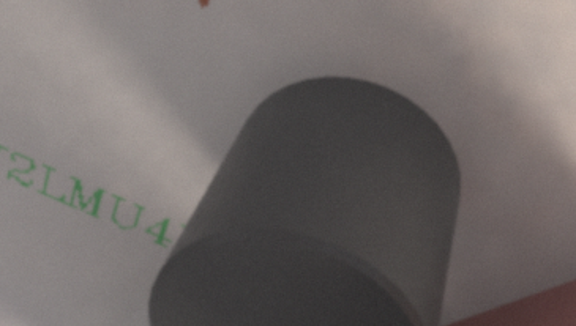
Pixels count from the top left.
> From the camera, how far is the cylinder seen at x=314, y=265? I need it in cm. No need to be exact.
About 13 centimeters.
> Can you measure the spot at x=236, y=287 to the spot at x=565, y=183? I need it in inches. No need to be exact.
About 3 inches.
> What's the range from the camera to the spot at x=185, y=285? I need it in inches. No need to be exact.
About 6 inches.
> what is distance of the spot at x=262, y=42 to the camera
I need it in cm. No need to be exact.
About 17 centimeters.
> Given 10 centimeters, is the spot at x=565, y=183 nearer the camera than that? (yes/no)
No.
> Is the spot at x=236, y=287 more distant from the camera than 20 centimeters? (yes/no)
No.
